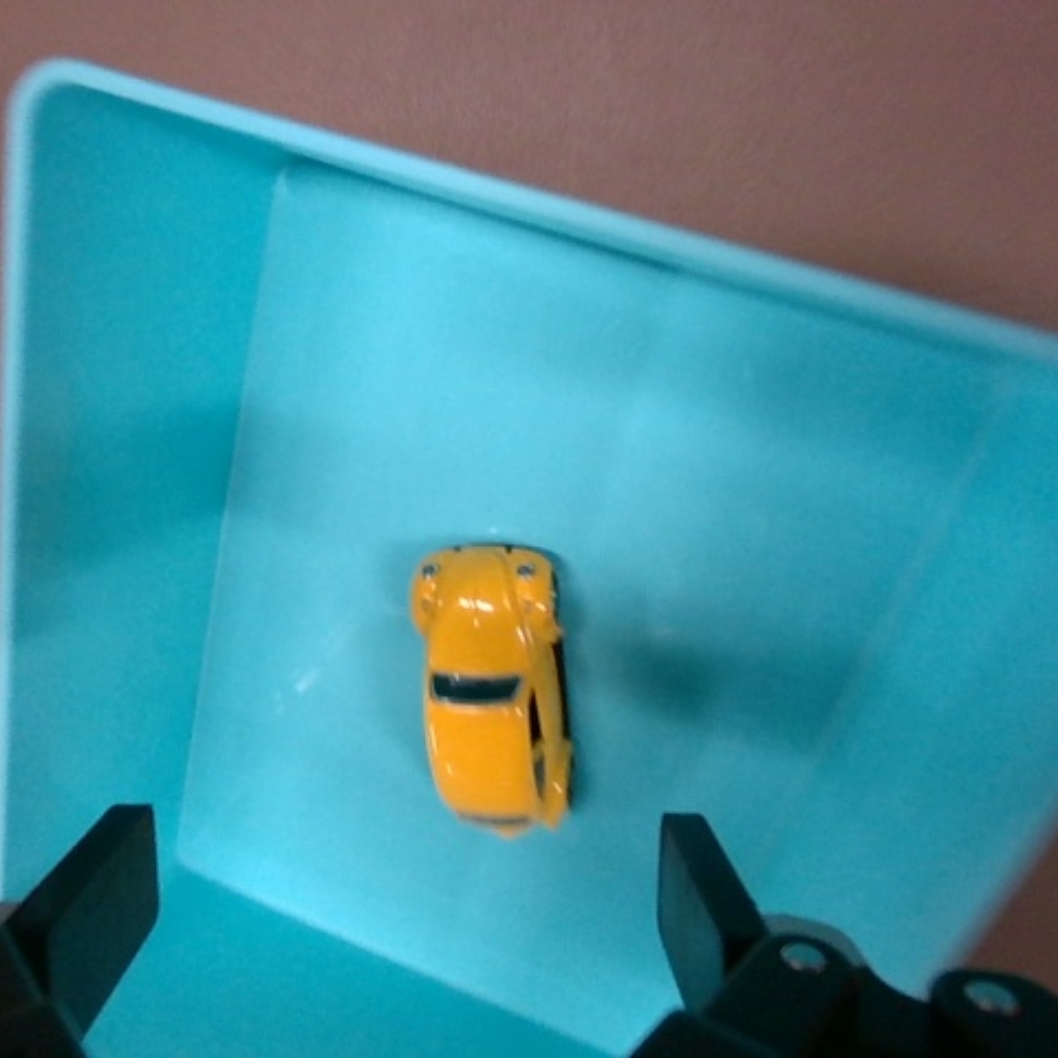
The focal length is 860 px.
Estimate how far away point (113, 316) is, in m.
0.224
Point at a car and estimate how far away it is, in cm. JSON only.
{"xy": [483, 596], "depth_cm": 27.1}
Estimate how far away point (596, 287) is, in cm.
24.9
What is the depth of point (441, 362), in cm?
27.0
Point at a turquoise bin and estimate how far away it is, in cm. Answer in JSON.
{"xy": [845, 516], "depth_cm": 24.9}
